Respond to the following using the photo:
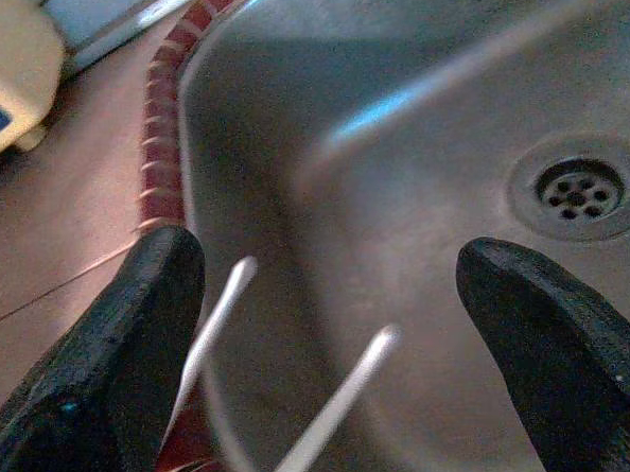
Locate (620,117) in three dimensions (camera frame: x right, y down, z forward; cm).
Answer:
(19.6, -7.6, 27.4)

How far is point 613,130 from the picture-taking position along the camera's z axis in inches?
10.70

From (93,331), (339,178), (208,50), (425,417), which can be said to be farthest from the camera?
(339,178)

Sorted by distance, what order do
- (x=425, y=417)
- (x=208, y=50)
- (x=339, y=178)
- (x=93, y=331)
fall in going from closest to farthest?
(x=93, y=331) → (x=425, y=417) → (x=208, y=50) → (x=339, y=178)

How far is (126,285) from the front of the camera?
0.073 m

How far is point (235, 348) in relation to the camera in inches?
6.31

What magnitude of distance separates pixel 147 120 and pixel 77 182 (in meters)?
0.049

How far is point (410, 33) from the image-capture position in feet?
1.015

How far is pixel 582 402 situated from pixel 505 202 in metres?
0.240

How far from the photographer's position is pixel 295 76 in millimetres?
311

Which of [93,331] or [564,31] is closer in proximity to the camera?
[93,331]

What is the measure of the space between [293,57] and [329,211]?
0.370 ft

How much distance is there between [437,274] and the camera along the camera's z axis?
0.277m

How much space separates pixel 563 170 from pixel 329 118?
170 mm

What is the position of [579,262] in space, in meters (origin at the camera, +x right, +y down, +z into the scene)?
(0.156, 0.016, 0.251)

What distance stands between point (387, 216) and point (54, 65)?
0.236m

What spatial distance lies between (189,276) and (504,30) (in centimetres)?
32.6

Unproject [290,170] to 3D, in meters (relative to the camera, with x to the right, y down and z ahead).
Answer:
(-0.019, -0.050, 0.331)

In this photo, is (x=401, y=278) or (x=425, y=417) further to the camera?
(x=401, y=278)

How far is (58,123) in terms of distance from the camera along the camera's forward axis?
0.915 feet

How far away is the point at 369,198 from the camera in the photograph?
1.067 feet

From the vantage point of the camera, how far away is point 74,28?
33.4 cm
